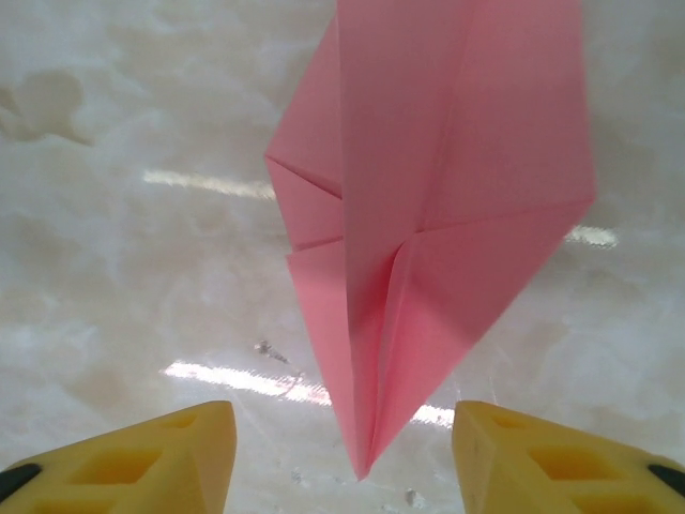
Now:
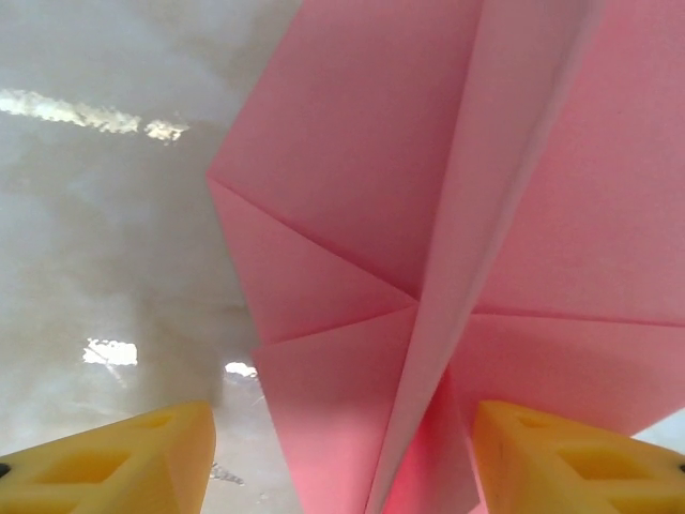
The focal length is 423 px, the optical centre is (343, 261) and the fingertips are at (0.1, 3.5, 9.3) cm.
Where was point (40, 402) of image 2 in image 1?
[175, 294]
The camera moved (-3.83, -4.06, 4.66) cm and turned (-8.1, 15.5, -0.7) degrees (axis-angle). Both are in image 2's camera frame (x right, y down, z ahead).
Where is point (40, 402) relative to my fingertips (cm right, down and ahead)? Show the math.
Same point in image 1: (175, 294)
Lens distortion: small
Corrected for the turn = (175, 294) rotated by (8.1, -15.5, 0.7) degrees = (22, 231)
Parallax in y = 231 − 402 = -171 px
Pixels from centre = 231 − 261 = -30 px
Depth = (focal length × move down − pixels from centre × move ahead) ÷ parallax = (423 × (-4.06) − (-30) × 4.66) ÷ (-171) = (-1717.38 − (-139.8)) ÷ (-171) = -1577.58 ÷ (-171) = 9.2 cm
Right of the camera = (x − centre x) × depth ÷ focal length = (40 − 343) × 9.2 ÷ 423 = -6.6 cm
Down from the camera = (y − centre y) × depth ÷ focal length = (402 − 261) × 9.2 ÷ 423 = 3.1 cm
From the fingertips = (right, down, depth) − fingertips = (-6.6, 3.1, 9.2) − (0.1, 3.5, 9.3) = (-6.7, -0.4, -0.1) cm
Between the fingers? no
